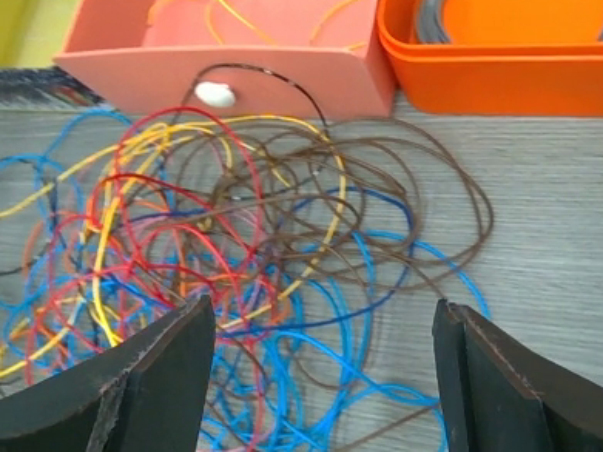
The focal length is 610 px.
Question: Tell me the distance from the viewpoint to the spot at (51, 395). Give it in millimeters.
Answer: 87

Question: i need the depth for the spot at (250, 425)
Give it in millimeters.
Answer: 303

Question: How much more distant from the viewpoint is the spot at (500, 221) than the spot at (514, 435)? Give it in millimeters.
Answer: 201

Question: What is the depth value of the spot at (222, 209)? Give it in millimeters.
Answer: 340

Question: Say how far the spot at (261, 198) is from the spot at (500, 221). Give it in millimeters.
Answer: 129

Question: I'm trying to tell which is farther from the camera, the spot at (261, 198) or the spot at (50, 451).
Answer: spot at (261, 198)

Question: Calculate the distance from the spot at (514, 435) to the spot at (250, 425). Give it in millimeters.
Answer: 232

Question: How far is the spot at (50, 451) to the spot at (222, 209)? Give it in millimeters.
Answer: 275

